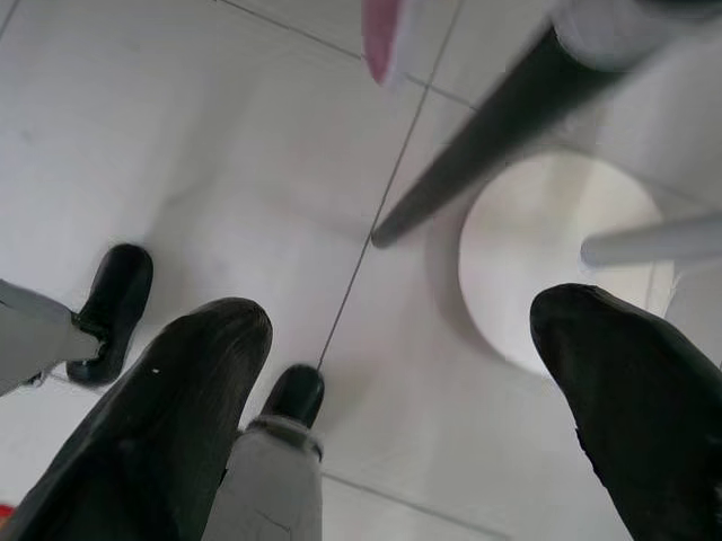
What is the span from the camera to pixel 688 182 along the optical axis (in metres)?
0.758

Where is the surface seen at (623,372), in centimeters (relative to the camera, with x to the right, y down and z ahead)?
(4.1, 1.7, 7.1)

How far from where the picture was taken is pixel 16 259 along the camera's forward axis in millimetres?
576

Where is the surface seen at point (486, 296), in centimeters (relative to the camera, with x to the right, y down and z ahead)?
(16.8, 4.5, 60.8)

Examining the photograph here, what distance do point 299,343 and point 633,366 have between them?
562 mm

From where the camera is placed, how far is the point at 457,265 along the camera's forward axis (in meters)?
0.668

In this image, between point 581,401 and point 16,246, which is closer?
point 581,401

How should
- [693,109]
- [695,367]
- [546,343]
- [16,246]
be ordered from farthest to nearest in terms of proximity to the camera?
[693,109]
[16,246]
[546,343]
[695,367]

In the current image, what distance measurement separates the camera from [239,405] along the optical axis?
0.087m

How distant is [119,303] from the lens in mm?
595

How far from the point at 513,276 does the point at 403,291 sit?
15.3 centimetres

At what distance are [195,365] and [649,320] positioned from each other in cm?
7.2

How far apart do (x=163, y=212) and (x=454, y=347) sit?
445 millimetres

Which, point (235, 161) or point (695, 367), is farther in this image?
point (235, 161)

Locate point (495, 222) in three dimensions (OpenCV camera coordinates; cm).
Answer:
(18.6, -5.6, 62.7)

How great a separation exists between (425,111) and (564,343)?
629 mm

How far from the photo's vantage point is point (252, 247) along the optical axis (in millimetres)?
620

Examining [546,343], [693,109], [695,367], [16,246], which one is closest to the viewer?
[695,367]

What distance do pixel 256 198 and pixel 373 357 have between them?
276mm

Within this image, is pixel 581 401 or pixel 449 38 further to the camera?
pixel 449 38

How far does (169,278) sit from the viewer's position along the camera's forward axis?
1.968 feet

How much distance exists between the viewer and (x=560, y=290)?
0.094m

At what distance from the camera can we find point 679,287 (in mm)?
686
